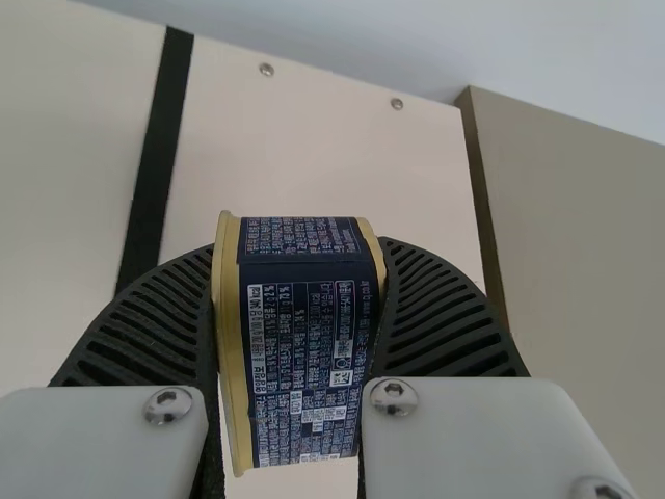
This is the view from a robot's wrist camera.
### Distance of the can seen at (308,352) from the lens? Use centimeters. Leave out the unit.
10.6

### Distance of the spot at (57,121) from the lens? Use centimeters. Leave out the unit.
29.6

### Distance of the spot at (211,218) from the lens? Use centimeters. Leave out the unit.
31.2

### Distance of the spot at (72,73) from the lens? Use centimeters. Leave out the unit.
31.1

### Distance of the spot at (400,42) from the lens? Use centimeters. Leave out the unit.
42.1

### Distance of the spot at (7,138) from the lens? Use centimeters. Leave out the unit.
28.0

